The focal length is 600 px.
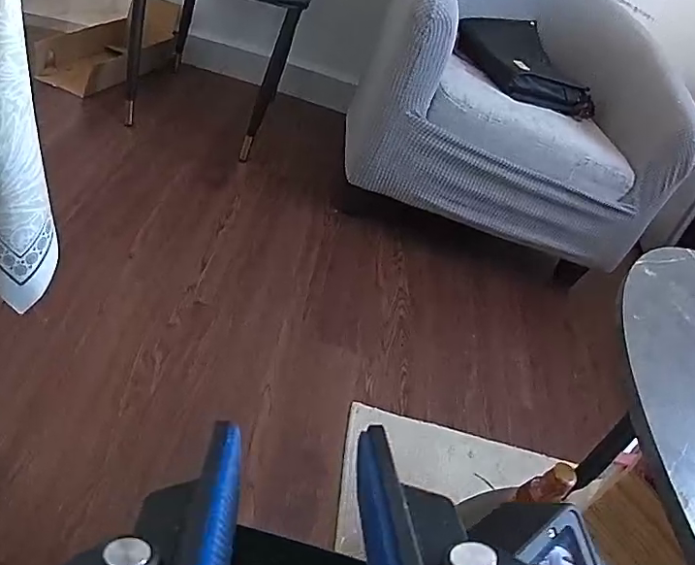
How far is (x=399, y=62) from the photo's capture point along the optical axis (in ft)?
3.382

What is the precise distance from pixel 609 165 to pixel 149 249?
92.5 centimetres

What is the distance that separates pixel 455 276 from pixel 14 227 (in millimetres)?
994

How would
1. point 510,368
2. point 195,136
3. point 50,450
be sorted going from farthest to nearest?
1. point 195,136
2. point 510,368
3. point 50,450

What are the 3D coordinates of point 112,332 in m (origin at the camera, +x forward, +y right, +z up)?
(0.855, -0.356, -0.076)

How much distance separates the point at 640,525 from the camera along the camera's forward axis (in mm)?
382

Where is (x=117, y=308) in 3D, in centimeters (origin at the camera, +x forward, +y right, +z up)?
(89.6, -36.3, -4.0)

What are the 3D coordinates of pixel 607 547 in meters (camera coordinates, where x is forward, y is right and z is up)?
(0.402, 0.207, -0.204)

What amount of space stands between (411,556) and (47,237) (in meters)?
0.462

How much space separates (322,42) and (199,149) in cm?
54.6

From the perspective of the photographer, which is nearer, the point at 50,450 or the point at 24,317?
the point at 50,450

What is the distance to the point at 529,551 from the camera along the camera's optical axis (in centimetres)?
17.1

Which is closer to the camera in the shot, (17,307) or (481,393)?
(17,307)

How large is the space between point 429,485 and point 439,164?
0.617 m

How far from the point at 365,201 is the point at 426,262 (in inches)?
8.68

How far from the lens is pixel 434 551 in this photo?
0.083 meters

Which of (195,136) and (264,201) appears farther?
(195,136)

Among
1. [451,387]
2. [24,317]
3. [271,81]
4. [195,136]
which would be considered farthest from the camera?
[195,136]

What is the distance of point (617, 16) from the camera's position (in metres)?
1.312

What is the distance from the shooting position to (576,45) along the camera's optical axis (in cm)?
136.5

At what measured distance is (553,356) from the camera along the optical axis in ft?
3.889

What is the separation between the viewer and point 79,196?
1.066 metres

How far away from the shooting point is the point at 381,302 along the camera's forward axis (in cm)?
112.5
